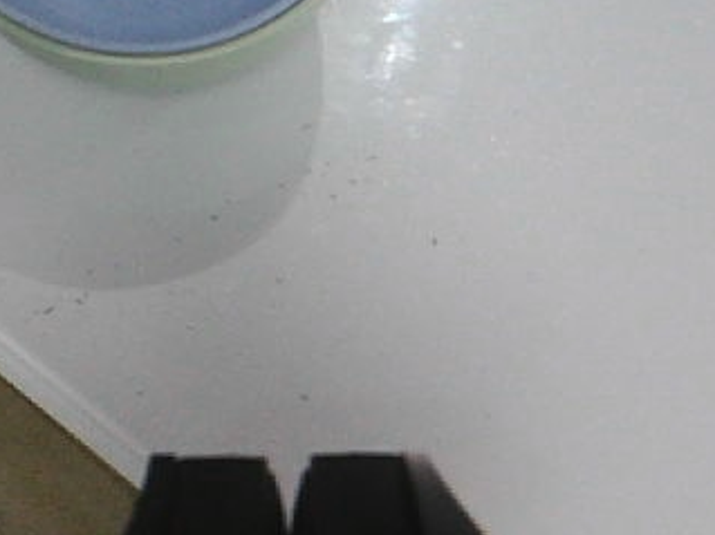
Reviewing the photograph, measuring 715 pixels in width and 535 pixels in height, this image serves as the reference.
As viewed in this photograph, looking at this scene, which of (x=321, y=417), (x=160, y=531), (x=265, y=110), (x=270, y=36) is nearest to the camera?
(x=160, y=531)

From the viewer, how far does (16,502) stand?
3.467 feet

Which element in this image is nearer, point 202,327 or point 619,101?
point 202,327

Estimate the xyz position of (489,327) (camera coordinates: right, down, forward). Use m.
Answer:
(0.040, 0.018, 0.341)

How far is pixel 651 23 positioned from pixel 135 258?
0.189 m

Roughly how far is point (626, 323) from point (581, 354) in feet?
0.058

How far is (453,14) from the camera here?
37.2cm

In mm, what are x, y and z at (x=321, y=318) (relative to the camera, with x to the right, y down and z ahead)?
(-11, 16, 336)

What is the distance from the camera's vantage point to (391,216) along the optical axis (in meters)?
0.348

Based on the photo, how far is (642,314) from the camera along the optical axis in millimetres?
348

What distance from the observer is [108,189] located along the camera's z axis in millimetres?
340

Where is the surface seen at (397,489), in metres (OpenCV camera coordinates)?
(0.004, 0.021, 0.108)

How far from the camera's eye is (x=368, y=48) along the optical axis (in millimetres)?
365

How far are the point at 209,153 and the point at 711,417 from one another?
172mm

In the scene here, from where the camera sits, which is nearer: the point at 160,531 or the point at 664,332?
the point at 160,531

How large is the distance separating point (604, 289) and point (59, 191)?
0.172 m

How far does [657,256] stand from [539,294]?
4.0cm

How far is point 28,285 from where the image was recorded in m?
0.329

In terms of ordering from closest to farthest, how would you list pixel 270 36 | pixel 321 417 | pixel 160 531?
1. pixel 160 531
2. pixel 270 36
3. pixel 321 417

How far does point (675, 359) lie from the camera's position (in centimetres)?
34.5

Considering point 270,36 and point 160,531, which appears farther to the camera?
point 270,36

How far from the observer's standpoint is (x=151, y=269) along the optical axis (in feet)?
1.097

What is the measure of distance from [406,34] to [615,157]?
7.8 centimetres
